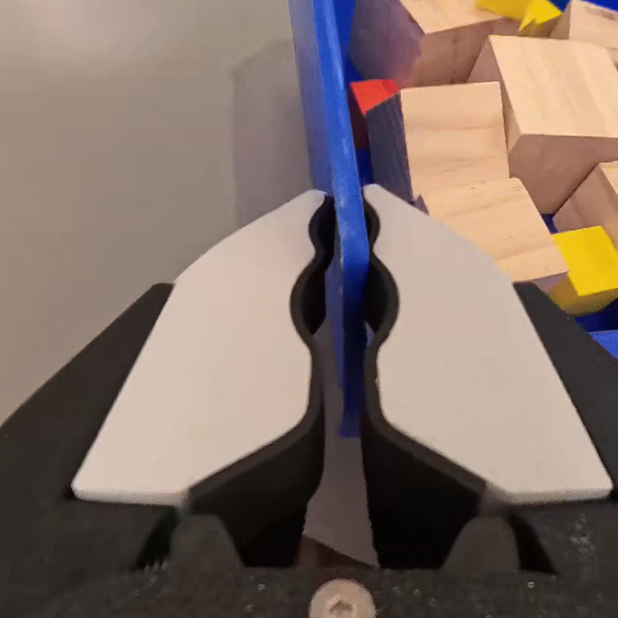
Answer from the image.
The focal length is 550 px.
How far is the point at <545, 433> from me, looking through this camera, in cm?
7.0 cm.

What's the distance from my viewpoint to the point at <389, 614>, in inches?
2.1 in.

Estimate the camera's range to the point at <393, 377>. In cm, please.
7.8 cm.

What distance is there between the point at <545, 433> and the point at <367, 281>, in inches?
1.7 in.

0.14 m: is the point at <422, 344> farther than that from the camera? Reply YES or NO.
NO.

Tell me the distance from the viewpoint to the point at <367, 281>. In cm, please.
10.4 cm.

